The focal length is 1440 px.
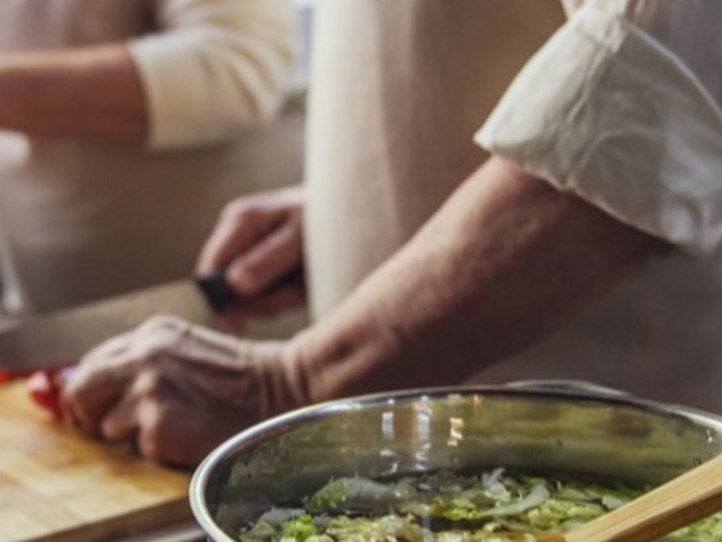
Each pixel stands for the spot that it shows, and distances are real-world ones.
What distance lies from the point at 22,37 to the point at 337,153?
74 cm

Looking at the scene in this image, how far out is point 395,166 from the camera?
46.0 inches

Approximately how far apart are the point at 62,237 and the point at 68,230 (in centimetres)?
2

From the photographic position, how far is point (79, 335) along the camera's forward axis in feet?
4.48

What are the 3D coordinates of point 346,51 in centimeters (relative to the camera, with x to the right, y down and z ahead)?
(-1, -18, 118)

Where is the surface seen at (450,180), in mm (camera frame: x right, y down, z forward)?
(70, -72, 1154)

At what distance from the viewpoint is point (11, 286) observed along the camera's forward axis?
2.03m

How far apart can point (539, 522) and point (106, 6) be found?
1156mm

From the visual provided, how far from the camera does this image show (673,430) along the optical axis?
737mm

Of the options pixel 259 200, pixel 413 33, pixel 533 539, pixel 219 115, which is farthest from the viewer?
pixel 219 115

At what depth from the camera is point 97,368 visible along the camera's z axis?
1.19 meters

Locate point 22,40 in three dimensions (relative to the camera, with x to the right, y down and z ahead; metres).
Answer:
(-0.43, -0.29, 1.79)

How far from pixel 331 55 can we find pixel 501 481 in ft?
1.73

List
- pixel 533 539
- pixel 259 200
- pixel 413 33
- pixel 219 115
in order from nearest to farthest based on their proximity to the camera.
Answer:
pixel 533 539 < pixel 413 33 < pixel 259 200 < pixel 219 115

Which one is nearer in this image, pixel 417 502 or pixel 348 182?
pixel 417 502

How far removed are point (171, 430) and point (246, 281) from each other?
29 cm

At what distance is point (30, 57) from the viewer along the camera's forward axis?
5.38ft

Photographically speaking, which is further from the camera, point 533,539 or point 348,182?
point 348,182

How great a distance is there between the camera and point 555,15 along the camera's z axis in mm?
1111

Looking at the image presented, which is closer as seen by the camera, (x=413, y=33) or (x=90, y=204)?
(x=413, y=33)

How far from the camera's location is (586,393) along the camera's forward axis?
763 millimetres

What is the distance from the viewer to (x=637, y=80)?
92 centimetres
